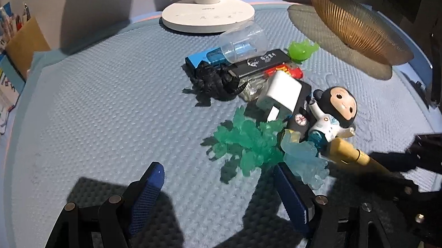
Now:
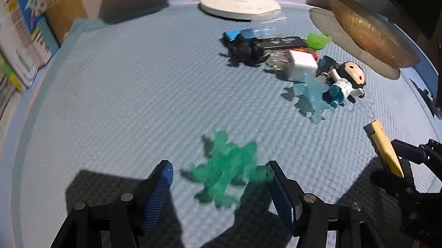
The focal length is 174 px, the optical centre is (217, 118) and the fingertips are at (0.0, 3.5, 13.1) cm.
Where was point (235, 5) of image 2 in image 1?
[200, 15]
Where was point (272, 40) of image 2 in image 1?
[249, 62]
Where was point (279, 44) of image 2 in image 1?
[258, 66]
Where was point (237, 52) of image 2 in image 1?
[204, 86]
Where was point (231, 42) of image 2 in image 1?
[195, 71]
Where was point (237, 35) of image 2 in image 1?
[202, 61]
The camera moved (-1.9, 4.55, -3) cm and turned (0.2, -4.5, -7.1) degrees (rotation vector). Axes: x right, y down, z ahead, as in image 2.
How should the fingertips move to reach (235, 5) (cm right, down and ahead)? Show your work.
In image 1: (200, 15)
Lens distortion: too large to triangulate
Depth: about 25.8 cm
Right of the camera: about 3.1 cm
Down from the camera: about -20.0 cm
Offset = (right, down, depth) - fingertips = (3.1, -20.0, 25.8) - (0.0, 3.5, 13.1) = (3.1, -23.5, 12.7) cm
Between the fingers? no
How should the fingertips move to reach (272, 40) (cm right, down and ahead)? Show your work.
In image 1: (249, 62)
Lens distortion: too large to triangulate
Depth: about 19.8 cm
Right of the camera: about 7.0 cm
Down from the camera: about -10.0 cm
Offset = (right, down, depth) - fingertips = (7.0, -10.0, 19.8) - (0.0, 3.5, 13.1) = (7.0, -13.5, 6.7) cm
Between the fingers? no
